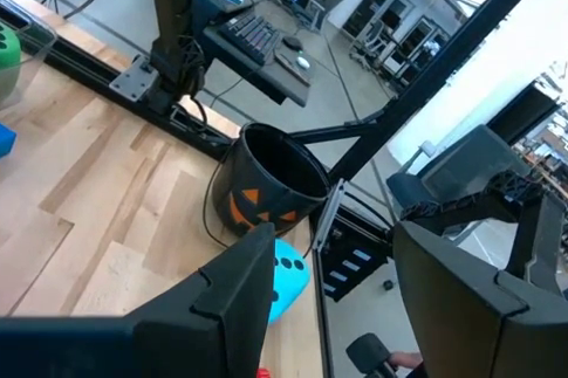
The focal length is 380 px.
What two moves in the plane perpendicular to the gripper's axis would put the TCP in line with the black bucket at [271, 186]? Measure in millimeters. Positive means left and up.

+58, -146

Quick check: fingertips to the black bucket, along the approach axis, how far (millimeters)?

394

